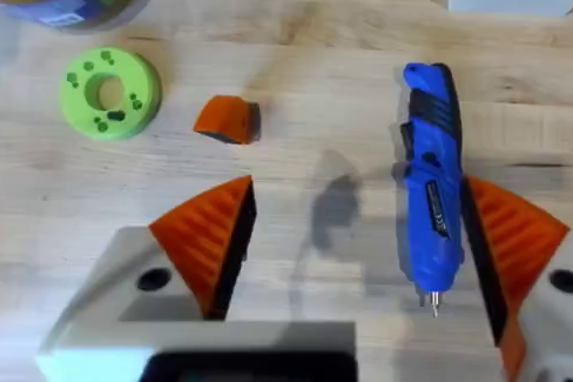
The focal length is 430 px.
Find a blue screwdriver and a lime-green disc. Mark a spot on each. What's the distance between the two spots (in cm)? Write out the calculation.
Blue screwdriver: at (431, 131), depth: about 37.8 cm
Lime-green disc: at (118, 122), depth: about 40.3 cm
Gap in the image plane: about 29.0 cm
Depth gap = 40.3 - 37.8 = 2.5 cm
Straight-line distance = sqrt(gap in the image plane^2 + depth gap^2) = sqrt(29.0^2 + 2.5^2) = 29.1 cm
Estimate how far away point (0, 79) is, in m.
0.429
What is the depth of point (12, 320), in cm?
41.5
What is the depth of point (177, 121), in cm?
42.2
